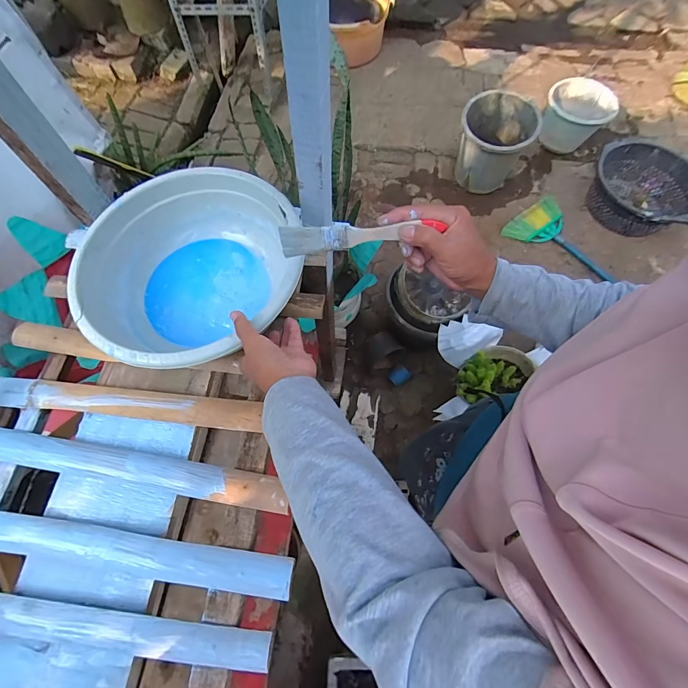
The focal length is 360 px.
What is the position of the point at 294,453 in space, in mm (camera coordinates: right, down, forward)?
(-42, 93, 306)

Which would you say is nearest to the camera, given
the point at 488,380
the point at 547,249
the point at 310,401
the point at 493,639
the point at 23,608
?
the point at 493,639

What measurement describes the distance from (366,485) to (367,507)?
0.055 feet

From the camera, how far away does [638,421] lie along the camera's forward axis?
20.7cm

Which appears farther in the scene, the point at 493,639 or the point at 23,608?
the point at 23,608

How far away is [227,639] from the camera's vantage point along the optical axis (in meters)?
0.408

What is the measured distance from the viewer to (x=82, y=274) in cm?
48.5

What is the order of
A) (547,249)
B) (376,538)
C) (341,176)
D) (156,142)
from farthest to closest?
(156,142)
(547,249)
(341,176)
(376,538)

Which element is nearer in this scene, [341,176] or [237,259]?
[237,259]

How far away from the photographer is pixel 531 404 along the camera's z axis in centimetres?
27.1

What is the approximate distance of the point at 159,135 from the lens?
192.7cm

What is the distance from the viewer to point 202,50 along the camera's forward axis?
81.64 inches

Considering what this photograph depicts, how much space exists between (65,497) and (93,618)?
0.157m

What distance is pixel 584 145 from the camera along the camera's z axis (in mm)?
1743

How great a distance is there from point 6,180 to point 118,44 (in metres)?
1.842

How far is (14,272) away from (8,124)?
0.598 m

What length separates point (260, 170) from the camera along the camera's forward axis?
189.6 centimetres

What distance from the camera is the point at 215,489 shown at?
45.6cm

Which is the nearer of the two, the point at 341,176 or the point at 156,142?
the point at 341,176

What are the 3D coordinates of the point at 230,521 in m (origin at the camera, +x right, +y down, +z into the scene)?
(-0.143, 0.224, 0.457)

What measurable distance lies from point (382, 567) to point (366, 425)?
3.307 feet

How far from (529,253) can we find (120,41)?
247.9 cm

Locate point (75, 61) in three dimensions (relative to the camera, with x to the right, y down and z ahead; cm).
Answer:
(-147.9, -155.4, 198.7)
